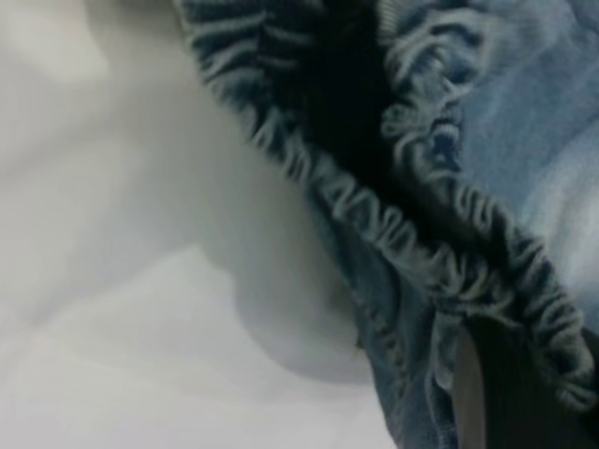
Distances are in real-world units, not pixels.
Input: Distance of point x=202, y=332 relative to point x=356, y=388? Answer in a sentence.
Output: Point x=356, y=388 and point x=202, y=332 are 4.3 in apart.
Input: Would you say point x=266, y=372 or point x=211, y=220 is farther from the camera? Answer in a sentence.
Output: In terms of distance to the camera, between point x=266, y=372 and point x=211, y=220 the larger belongs to point x=266, y=372.
Input: For this image, determine the depth of point x=126, y=289. Answer in a sentence.
Output: The distance from the camera to point x=126, y=289 comes out to 5.8 in.
